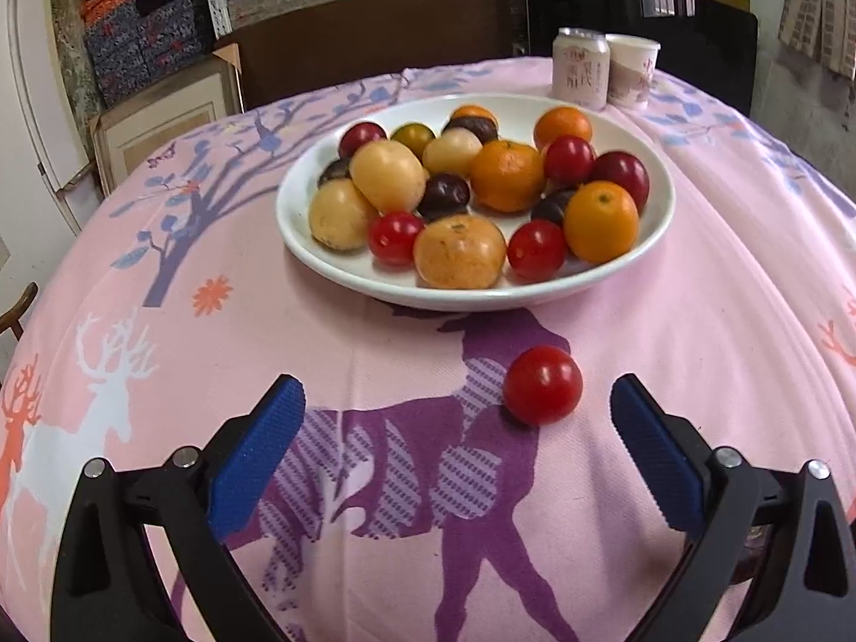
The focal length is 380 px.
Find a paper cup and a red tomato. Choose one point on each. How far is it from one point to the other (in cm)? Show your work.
Paper cup: pixel (632, 56), depth ≈ 33.5 cm
Red tomato: pixel (545, 383), depth ≈ 12.7 cm
Difference across the image ≈ 32.9 cm
Depth difference = 33.5 − 12.7 = 20.8 cm
Straight-line distance = √(difference across the image² + depth difference²) = √(32.9² + 20.8²) = 38.9 cm
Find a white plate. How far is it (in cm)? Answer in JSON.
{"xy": [517, 113], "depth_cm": 31.3}
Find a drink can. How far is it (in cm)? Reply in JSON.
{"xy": [582, 53], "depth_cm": 32.8}
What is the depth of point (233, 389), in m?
0.156
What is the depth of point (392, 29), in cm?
90.5
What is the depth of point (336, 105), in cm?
42.3
